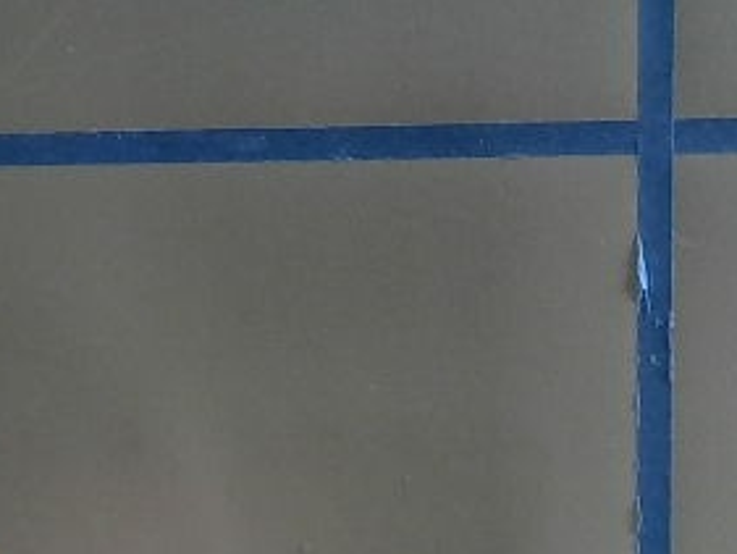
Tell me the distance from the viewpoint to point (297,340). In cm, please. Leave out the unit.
37.2
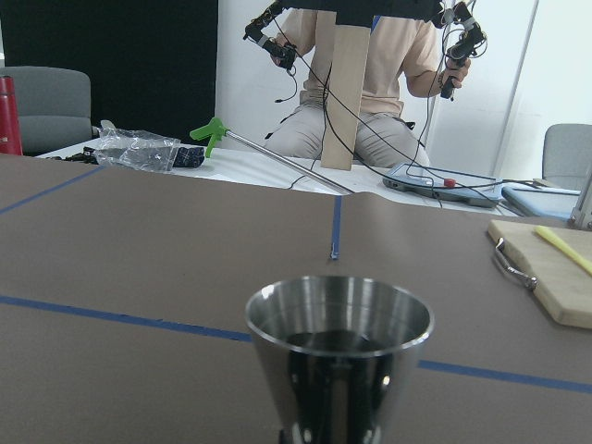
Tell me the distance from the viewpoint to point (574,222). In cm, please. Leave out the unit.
65.6
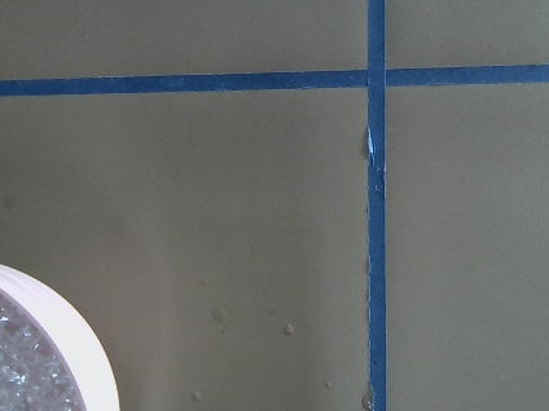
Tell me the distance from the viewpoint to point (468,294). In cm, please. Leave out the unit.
34.8
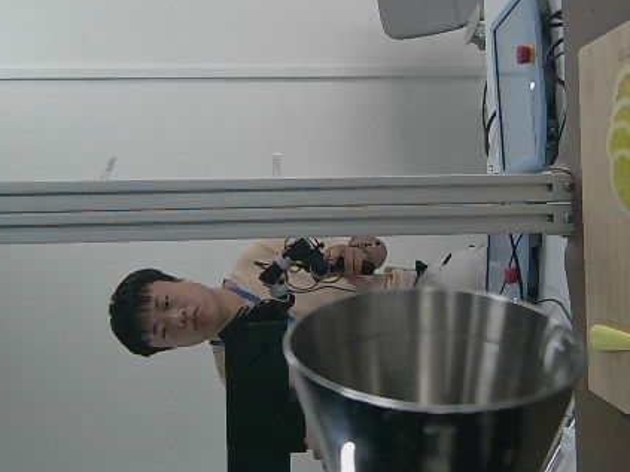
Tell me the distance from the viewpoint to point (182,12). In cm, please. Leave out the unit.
265.5
